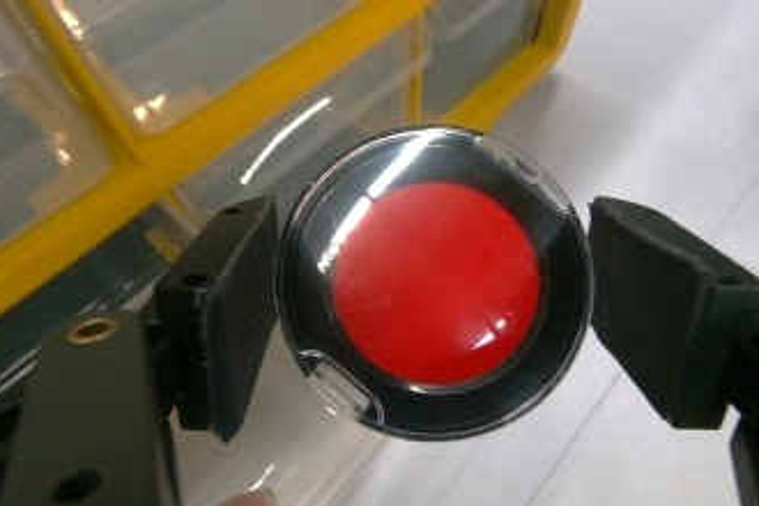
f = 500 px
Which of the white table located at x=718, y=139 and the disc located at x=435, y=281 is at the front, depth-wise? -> The disc.
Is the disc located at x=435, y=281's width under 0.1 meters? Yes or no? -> Yes.
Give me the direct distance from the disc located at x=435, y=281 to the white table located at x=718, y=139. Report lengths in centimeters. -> 30.8 centimeters.
